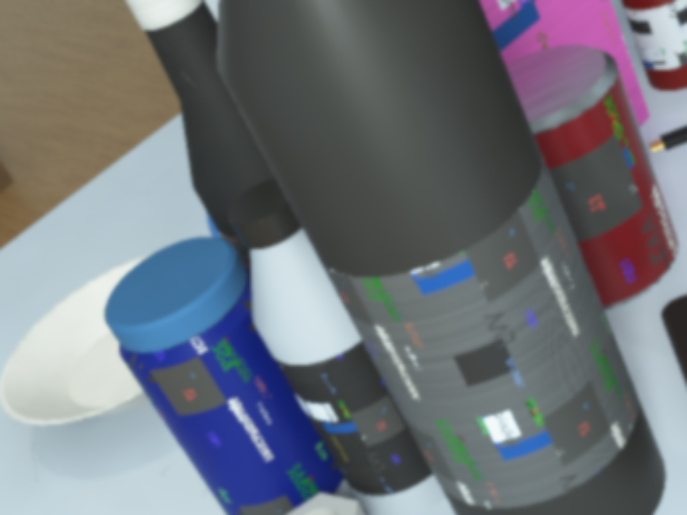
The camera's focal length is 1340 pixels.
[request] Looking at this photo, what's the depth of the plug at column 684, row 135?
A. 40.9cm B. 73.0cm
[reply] B
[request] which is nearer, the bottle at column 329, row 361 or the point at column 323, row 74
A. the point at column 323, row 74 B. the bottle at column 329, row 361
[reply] A
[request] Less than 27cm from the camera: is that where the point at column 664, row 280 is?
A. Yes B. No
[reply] B
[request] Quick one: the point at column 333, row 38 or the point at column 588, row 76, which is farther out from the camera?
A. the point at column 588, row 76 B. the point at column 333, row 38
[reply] A
